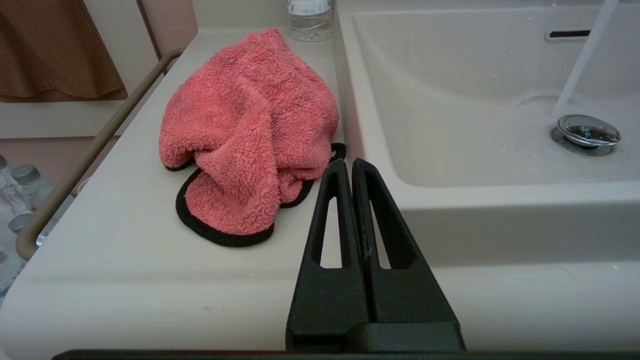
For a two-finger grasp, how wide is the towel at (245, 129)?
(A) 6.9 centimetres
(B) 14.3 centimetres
(B)

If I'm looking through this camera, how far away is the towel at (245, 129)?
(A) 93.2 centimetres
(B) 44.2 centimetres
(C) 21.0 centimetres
(C)

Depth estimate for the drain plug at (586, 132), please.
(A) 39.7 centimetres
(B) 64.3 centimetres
(A)

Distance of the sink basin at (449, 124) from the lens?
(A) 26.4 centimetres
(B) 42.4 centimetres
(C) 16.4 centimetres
(B)

